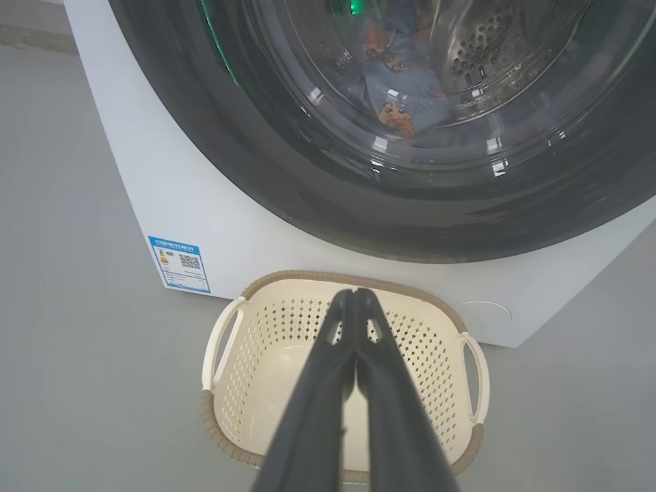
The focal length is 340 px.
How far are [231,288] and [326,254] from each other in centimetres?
16.9

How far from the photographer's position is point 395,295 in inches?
17.51

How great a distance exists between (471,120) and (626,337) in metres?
0.563

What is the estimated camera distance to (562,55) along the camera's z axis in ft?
0.847

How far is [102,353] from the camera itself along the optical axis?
0.476m

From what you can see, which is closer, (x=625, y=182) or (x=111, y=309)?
(x=625, y=182)

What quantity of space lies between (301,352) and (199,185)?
27.8 centimetres

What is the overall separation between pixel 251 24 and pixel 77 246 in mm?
512

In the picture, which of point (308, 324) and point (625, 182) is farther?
point (308, 324)

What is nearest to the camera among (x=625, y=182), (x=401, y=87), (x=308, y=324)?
(x=625, y=182)

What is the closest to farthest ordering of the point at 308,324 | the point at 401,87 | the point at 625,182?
the point at 625,182 → the point at 401,87 → the point at 308,324

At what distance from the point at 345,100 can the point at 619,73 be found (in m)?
0.236

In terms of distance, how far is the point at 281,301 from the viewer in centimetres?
46.0

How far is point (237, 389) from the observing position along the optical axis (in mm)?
416

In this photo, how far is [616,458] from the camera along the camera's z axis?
0.421m

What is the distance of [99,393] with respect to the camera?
443mm

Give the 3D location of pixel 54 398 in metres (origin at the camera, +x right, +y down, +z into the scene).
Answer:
(-0.334, 0.186, 0.434)

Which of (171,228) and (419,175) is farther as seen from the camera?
(171,228)

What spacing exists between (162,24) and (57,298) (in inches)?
18.15

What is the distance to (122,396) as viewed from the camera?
444 mm

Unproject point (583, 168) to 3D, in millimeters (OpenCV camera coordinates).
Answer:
(216, -66, 259)

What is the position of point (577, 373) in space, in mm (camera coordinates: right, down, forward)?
(409, 212, 510)

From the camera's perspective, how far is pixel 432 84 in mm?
343
